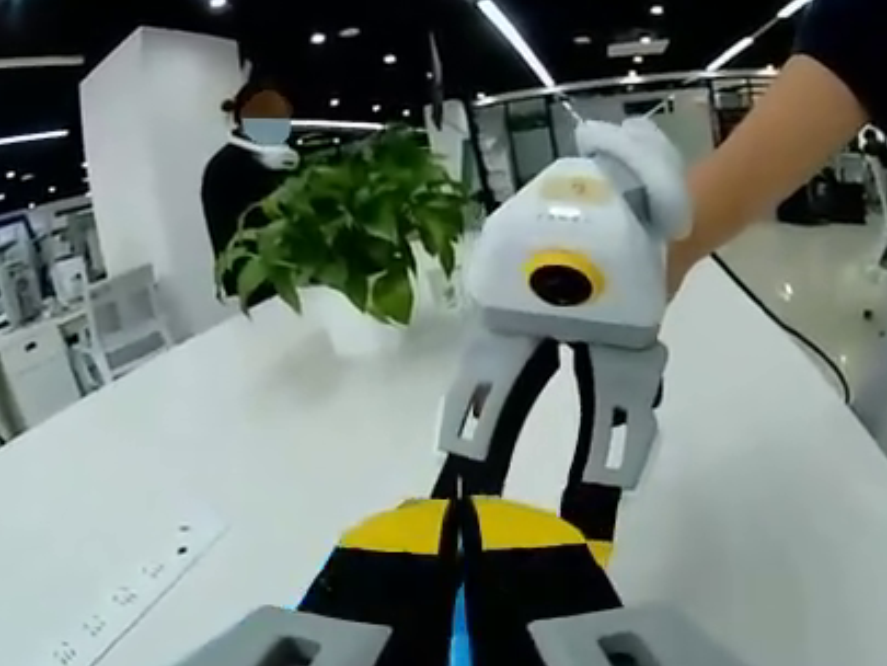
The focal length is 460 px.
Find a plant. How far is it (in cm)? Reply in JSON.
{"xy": [347, 217], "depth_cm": 59.0}
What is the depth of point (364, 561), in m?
0.08
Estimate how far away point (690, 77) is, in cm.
508.3
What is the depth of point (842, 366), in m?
1.83
